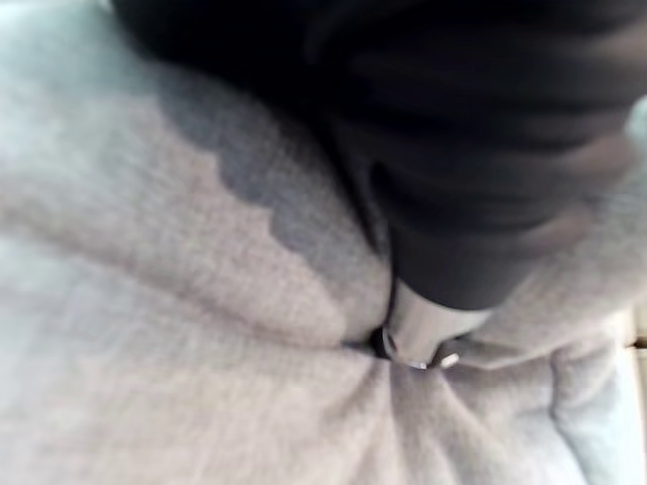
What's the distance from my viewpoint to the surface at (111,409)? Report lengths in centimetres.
The depth is 7.1 centimetres.
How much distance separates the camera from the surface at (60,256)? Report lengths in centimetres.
Approximately 6.8 centimetres.
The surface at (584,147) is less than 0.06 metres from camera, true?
No.
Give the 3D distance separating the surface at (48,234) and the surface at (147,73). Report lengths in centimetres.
Close to 4.1 centimetres.
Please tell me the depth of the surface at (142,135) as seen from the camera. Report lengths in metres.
0.067 metres from the camera.
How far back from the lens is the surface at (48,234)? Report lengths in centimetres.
Somewhere near 6.6 centimetres.
